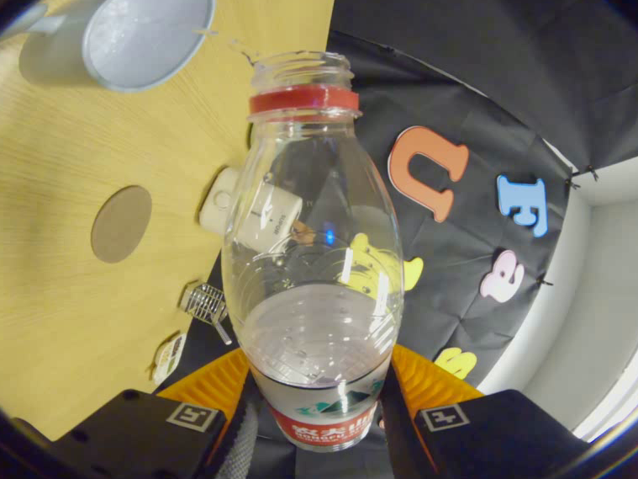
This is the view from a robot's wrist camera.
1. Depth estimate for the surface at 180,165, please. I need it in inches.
Maybe 14.3in.
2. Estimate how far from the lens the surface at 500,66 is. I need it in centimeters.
It's roughly 68.1cm from the lens.
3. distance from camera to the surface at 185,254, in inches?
19.7in.
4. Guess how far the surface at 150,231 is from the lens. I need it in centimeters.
35.4cm from the camera.
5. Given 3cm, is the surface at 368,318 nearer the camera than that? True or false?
False.
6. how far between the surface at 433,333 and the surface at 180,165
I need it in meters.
roughly 1.046m
